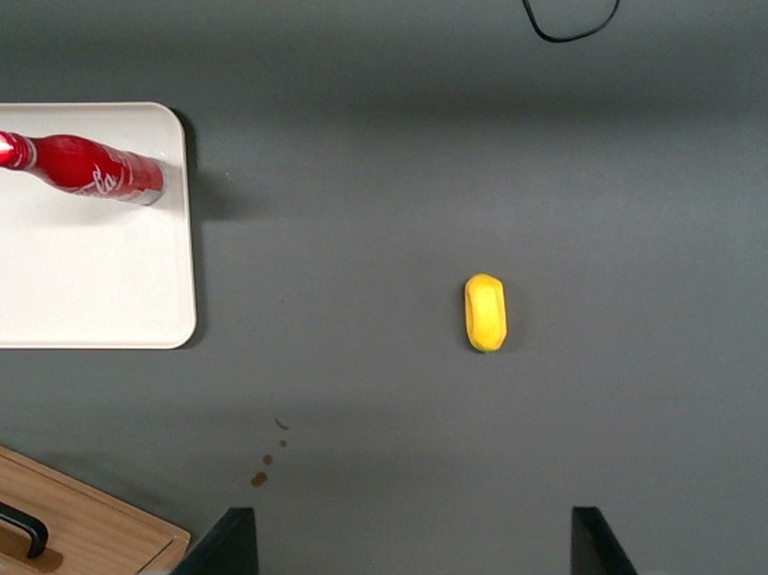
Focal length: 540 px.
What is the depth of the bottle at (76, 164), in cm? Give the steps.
True span ~ 5.2 cm
Endpoints: (68, 192), (84, 137)
Span in pixels = sqrt((84 - 68)**2 + (192 - 137)**2) = 57 px
Distance from the camera = focal length * true span / span in pixels = 540 * 5.2 / 57 = 49.3 cm
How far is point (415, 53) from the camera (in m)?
0.56
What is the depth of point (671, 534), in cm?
63.1
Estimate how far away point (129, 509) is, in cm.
63.3
